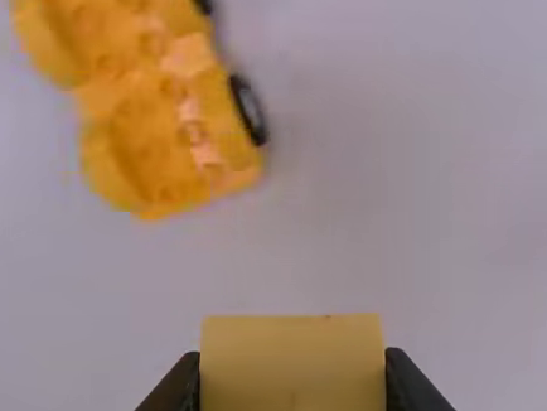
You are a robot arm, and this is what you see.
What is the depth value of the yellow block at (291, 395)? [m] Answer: Around 0.082m.
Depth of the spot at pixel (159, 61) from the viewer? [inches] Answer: Roughly 6.3in from the viewpoint.
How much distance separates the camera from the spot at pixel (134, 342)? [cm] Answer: 21.8cm.
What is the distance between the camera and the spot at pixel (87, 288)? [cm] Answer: Looks like 21.2cm.
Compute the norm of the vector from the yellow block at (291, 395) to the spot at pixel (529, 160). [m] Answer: Looks like 0.146m.
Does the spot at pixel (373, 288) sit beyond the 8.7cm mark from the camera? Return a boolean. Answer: true
